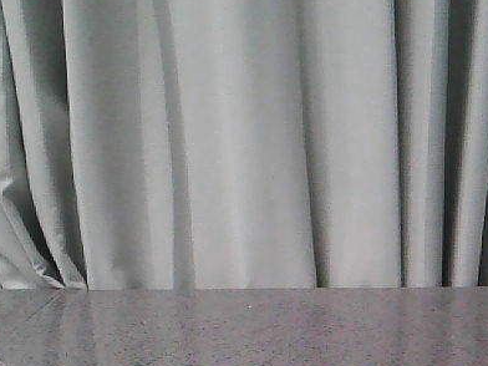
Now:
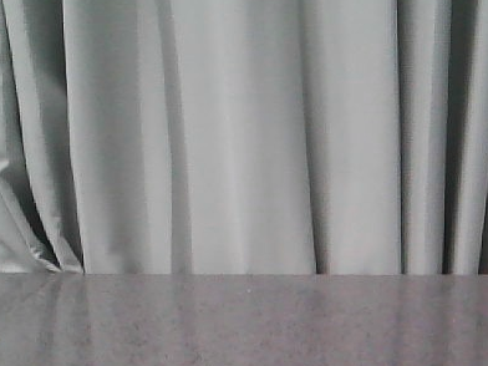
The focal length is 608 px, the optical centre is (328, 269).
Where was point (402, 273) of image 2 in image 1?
[402, 286]
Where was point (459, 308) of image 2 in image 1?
[459, 322]
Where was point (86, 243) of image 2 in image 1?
[89, 258]
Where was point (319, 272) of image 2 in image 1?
[320, 285]
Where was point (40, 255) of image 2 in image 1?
[44, 272]
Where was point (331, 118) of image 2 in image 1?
[331, 133]
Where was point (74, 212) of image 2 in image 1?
[77, 228]
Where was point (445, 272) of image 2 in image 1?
[444, 284]
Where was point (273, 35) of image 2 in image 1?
[272, 53]
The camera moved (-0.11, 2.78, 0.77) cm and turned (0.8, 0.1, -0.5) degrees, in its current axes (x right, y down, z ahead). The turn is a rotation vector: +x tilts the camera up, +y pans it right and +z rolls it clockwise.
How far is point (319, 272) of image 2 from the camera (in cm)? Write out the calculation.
Match in image 1: (320, 285)
Lens distortion: small
With the camera's turn undone = (320, 285) rotated by (-0.8, -0.1, 0.5) degrees = (319, 293)
Parallax in y = 293 - 272 = 21 px
Pixels from centre = 293 - 269 = 24 px
Depth = (focal length × move down - pixels from centre × move ahead) / parallax = (608 × 2.78 - 24 × 0.77) / 21 = (1690.24 - 18.48) / 21 = 1671.76 / 21 = 79.6 cm
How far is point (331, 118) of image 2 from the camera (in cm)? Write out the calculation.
Match in image 1: (331, 133)
Lens distortion: small
With the camera's turn undone = (331, 133) rotated by (-0.8, -0.1, 0.5) degrees = (331, 142)
Parallax in y = 142 - 118 = 24 px
Pixels from centre = 142 - 269 = -127 px
Depth = (focal length × move down - pixels from centre × move ahead) / parallax = (608 × 2.78 - (-127) × 0.77) / 24 = (1690.24 - (-97.79)) / 24 = 1788.03 / 24 = 74.5 cm
